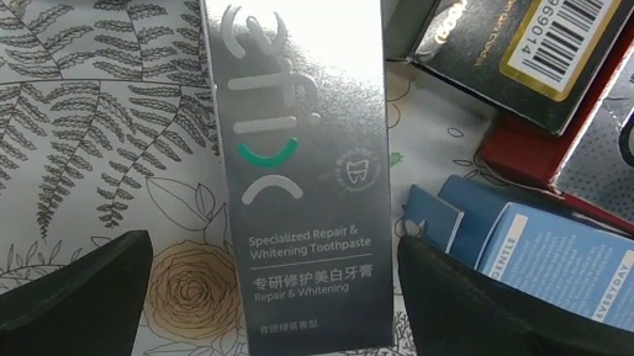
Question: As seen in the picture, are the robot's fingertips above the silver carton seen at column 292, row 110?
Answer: No

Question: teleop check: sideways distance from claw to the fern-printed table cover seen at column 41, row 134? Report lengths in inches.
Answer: Left by 2.9 inches

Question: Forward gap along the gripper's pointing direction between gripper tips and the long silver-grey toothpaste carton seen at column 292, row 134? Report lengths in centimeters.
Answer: 0.7 centimeters

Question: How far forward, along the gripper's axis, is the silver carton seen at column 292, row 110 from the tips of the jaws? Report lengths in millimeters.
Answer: 10 millimeters

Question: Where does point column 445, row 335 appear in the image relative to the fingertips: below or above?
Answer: Below

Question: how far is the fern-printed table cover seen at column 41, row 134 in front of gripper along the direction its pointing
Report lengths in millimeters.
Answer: 30 millimeters

